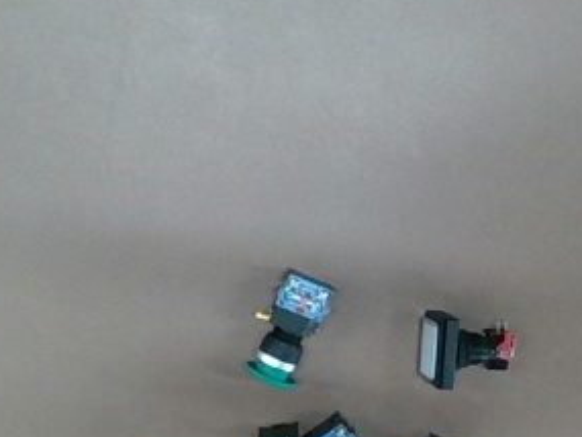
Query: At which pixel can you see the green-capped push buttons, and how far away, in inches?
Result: x=319, y=427, 22.1 inches
